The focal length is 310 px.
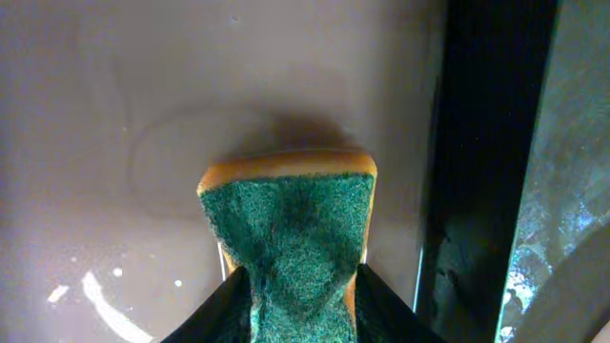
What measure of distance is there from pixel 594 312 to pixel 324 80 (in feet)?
0.481

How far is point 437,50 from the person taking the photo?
10.4cm

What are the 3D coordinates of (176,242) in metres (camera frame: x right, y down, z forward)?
(-0.050, 0.027, 0.119)

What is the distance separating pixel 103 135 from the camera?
4.33 inches

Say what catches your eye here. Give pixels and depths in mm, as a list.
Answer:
- sponge (285, 229): 92 mm

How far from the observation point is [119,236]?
0.118 meters

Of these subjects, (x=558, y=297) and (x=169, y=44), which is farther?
(x=558, y=297)

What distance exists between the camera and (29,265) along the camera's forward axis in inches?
4.73

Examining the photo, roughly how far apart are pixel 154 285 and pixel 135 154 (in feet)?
0.173

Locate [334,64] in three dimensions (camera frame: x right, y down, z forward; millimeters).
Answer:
(9, -37, 105)

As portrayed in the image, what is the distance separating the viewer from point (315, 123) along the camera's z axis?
10.9cm

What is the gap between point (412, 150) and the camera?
0.366 feet

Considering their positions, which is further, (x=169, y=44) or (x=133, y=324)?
(x=133, y=324)

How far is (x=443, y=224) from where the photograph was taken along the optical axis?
10.7 cm

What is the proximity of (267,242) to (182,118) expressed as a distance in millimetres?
54

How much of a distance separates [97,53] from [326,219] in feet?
0.311

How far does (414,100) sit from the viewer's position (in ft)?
0.354
